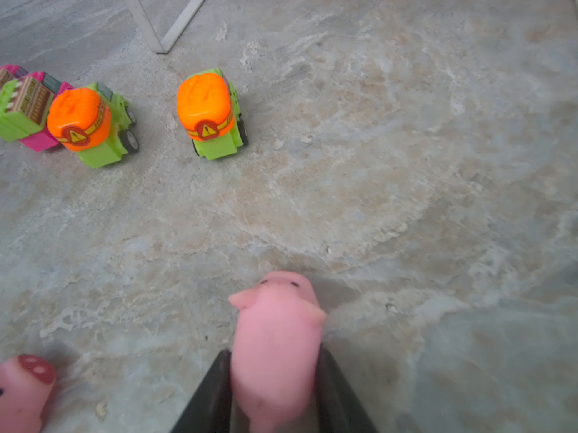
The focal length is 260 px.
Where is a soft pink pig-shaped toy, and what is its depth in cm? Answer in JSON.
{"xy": [282, 315], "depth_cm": 8.6}
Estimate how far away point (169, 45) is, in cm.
20.5
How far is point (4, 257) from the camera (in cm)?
14.0
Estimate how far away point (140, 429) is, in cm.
9.8
